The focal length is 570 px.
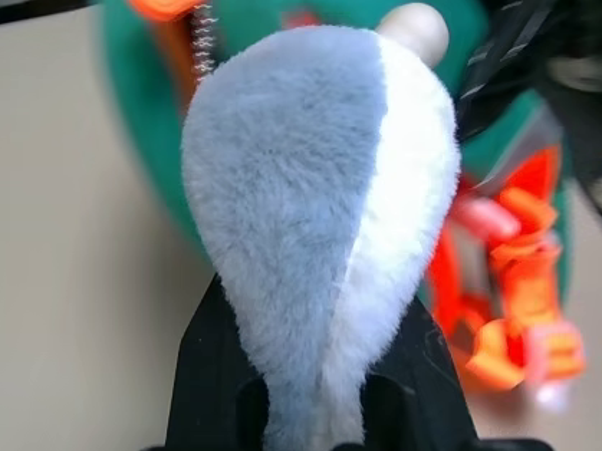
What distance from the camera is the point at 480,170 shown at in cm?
23.6

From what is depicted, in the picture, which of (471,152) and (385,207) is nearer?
(385,207)

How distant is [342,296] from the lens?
8.4 cm

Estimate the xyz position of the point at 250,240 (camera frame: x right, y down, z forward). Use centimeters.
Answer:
(-0.8, 0.2, 8.9)

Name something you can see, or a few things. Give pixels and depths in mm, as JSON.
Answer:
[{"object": "grey-white plush toy", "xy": [323, 197], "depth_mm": 85}]

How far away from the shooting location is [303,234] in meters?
0.085

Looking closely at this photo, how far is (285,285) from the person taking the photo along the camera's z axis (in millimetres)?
86

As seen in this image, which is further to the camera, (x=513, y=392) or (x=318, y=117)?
(x=513, y=392)

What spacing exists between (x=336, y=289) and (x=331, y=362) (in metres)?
0.011

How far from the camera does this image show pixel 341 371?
0.273ft

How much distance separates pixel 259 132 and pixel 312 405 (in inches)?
1.68

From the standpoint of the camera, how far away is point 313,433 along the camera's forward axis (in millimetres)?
82

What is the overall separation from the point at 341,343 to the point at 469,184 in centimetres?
17.6

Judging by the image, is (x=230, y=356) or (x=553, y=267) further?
(x=553, y=267)

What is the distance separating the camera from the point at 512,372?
262mm

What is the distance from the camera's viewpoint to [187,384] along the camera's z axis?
0.267 feet

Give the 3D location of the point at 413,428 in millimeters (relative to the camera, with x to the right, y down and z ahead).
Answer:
(15, 27, 75)

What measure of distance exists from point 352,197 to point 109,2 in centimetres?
14.4
